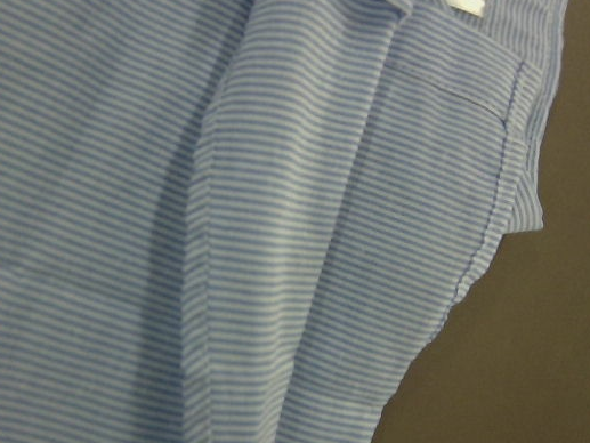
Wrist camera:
Question: So how far is the spot at pixel (476, 32) from the spot at pixel (536, 283)? Measure in centimeters.
Answer: 9.7 cm

Question: Tell me how far into the scene the spot at pixel (556, 152) sits, measured from the camera. Measure in centimeters.
Answer: 20.9 cm

Question: I wonder if the spot at pixel (121, 263) is further away from the camera than the spot at pixel (476, 32).
Answer: no

Question: From the camera's point of view, which is nearer: the spot at pixel (372, 3) or the spot at pixel (501, 367)?
Answer: the spot at pixel (372, 3)

Question: Could you work out the distance between the spot at pixel (556, 152) and the spot at pixel (501, 367)? Measure in centimeters.
Answer: 8.5 cm

Question: Calculate the distance from the spot at pixel (121, 263) to the spot at pixel (372, 3). Measure in centimeters.
Answer: 10.9 cm

Question: Let me know the depth of the spot at pixel (415, 215). Measure in centimeters.
Answer: 17.3 cm

Question: i need the depth for the spot at pixel (536, 283)
Measure in centimeters.
Answer: 20.6 cm

